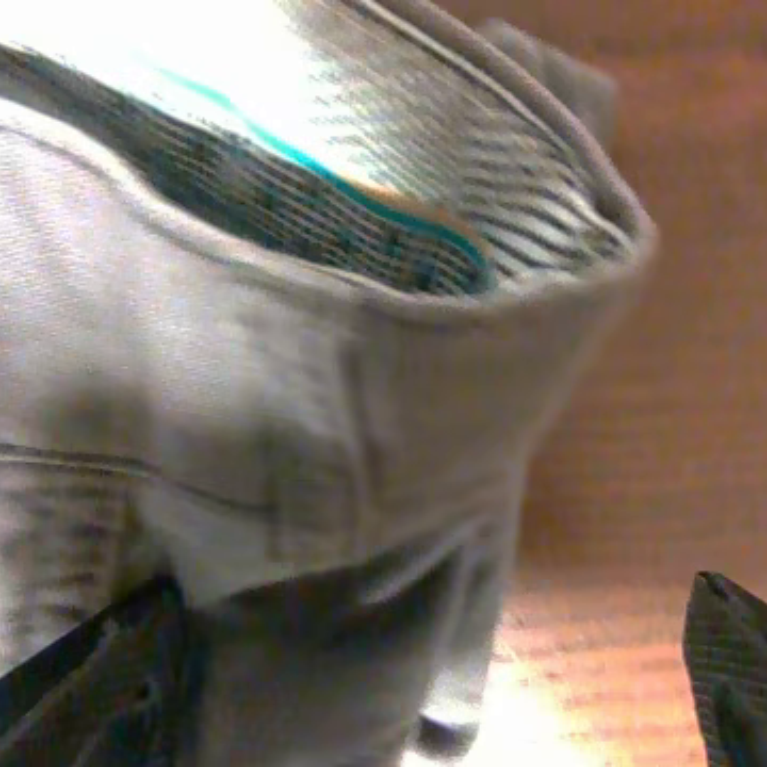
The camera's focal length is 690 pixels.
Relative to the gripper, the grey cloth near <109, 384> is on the left.
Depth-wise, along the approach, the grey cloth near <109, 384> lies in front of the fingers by 3.1 centimetres.
